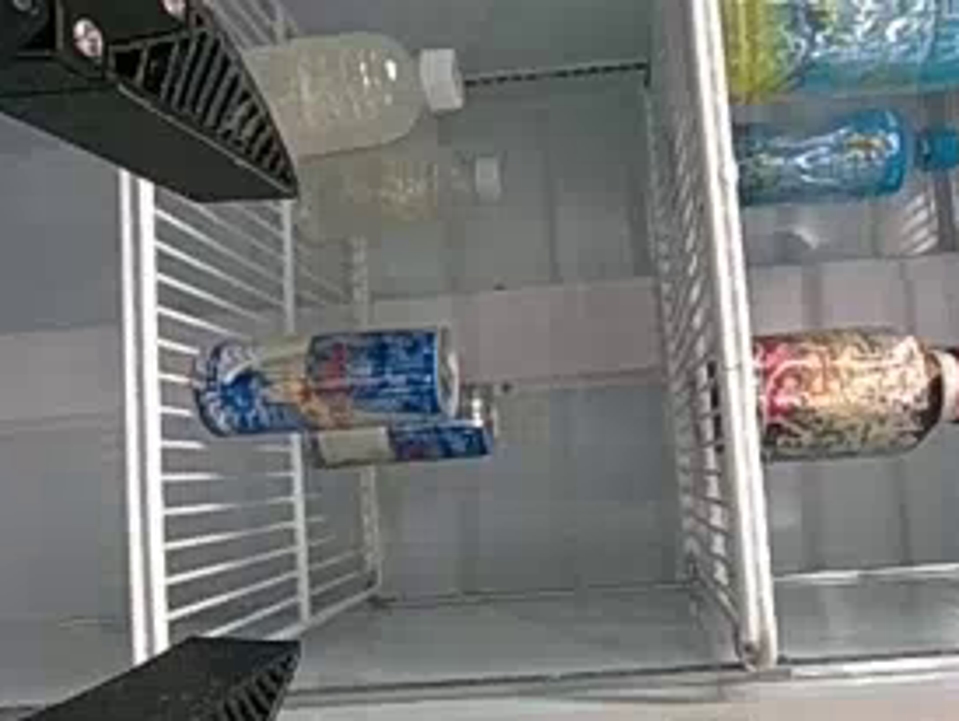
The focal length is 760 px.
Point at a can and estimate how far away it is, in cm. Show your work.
Position in the image: (355, 379)
Opposite edges: (322, 338), (329, 429)
Span in pixels = √((329 − 322)² + (429 − 338)²) = 91 px
True span ≈ 4.9 cm
Depth = focal length × true span / span in pixels = 760 × 4.9 / 91 = 40.9 cm
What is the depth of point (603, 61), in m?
0.675
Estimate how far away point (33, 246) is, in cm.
74.9
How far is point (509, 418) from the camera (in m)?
0.706
